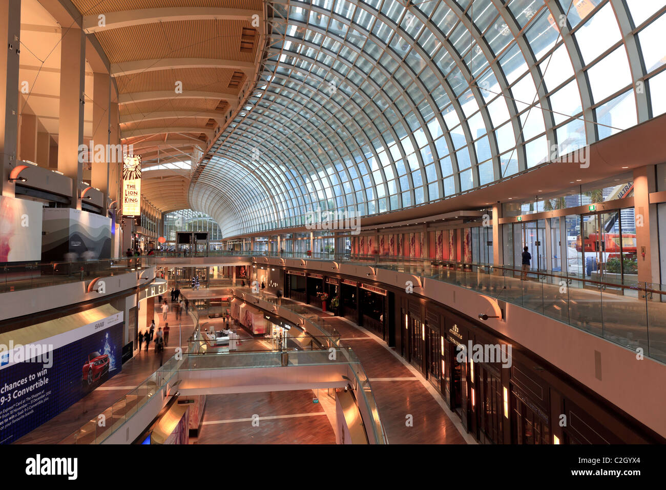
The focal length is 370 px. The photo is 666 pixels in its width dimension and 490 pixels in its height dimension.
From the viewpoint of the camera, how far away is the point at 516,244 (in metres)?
18.6

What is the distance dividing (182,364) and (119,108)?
1966 cm

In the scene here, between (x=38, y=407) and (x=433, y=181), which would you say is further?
(x=433, y=181)

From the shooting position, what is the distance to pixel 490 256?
2106cm

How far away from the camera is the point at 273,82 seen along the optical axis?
92.2ft

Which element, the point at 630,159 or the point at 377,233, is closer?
the point at 630,159

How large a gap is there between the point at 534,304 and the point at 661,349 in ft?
10.3

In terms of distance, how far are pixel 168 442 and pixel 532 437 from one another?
11199 millimetres

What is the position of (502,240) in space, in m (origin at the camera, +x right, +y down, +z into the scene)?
(8.78, -0.23, 19.33)

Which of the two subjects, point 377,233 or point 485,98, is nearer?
point 485,98

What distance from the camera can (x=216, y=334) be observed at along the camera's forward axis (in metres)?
29.0

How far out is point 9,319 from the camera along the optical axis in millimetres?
8688

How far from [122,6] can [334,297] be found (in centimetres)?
2371

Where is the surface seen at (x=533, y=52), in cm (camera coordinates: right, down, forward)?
(742, -714, 1384)

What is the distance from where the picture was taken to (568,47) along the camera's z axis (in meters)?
12.0

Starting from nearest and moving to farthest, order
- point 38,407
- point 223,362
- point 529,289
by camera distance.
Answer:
point 529,289 < point 38,407 < point 223,362

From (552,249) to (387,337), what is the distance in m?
9.73

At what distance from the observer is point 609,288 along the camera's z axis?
18.6ft

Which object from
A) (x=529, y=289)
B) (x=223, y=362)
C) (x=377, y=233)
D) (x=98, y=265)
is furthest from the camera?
(x=377, y=233)

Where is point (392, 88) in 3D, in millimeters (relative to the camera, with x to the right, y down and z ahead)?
(3692, -9651, 23141)

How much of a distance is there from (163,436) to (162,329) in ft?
39.0

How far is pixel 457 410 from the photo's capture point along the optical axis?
1333 centimetres

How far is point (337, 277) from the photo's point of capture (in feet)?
95.3
